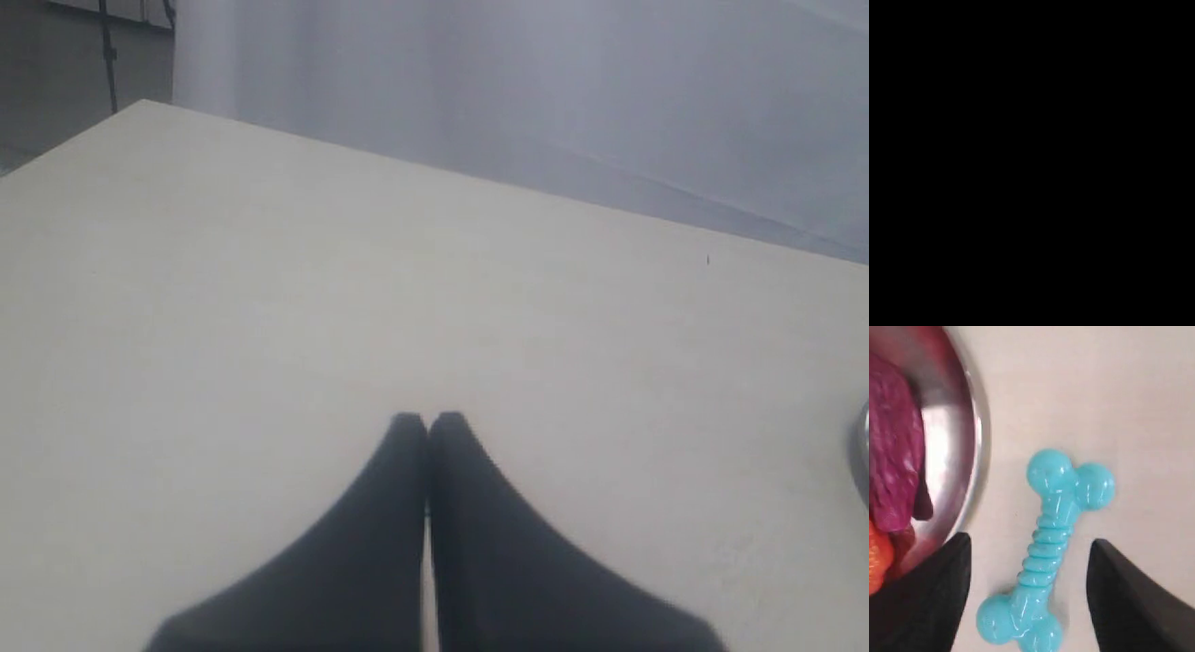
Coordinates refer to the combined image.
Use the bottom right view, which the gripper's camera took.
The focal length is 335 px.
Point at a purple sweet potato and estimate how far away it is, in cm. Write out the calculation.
Location: (888, 441)
Endpoints: (879, 356), (906, 528)
Size in the image = √((906 - 879)² + (528 - 356)²) = 174 px
Real size ≈ 11.8 cm
Depth = focal length · real size / size in the image = 335 · 11.8 / 174 = 22.7 cm
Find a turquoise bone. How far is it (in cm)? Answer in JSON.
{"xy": [1046, 555], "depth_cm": 22.6}
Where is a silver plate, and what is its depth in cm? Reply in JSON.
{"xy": [973, 428], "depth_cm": 24.4}
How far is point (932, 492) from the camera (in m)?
0.247
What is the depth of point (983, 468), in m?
0.252
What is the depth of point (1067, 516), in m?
0.227
